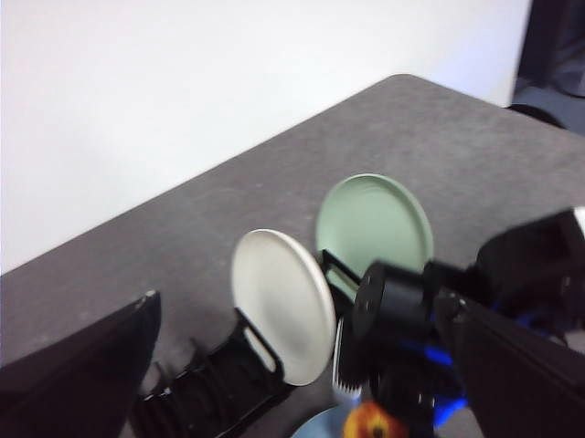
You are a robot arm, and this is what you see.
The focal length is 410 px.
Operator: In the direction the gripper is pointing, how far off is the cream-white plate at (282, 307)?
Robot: About 36.5 cm.
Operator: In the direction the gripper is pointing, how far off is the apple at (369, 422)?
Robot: About 15.1 cm.
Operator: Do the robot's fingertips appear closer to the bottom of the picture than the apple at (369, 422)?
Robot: No.
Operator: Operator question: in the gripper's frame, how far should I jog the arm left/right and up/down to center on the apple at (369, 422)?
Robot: 5.8 cm right; 20.7 cm down.
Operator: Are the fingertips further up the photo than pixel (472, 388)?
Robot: Yes.
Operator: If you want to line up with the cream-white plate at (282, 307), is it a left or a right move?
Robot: Left.
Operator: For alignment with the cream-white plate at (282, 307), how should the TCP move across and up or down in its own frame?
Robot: 2.2 cm left; 23.3 cm down.
